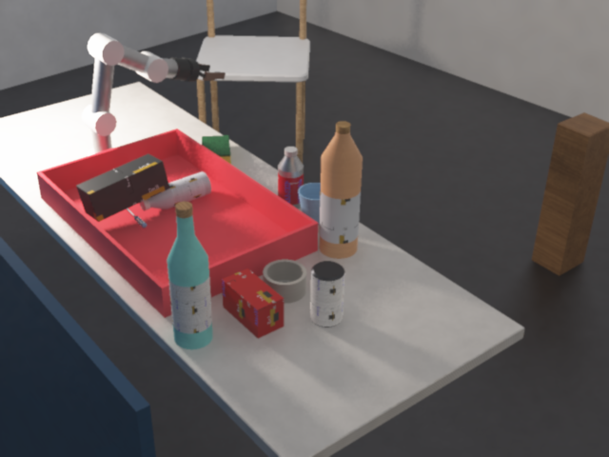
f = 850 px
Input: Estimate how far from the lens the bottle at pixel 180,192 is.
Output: ~204 cm
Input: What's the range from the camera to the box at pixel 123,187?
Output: ~194 cm
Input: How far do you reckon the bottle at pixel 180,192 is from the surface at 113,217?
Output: ~17 cm
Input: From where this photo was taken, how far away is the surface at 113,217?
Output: ~203 cm
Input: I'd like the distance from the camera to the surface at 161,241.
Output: ~194 cm
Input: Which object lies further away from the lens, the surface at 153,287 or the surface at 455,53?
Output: the surface at 455,53
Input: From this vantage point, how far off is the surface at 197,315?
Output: ~159 cm
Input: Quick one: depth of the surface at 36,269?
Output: ~289 cm
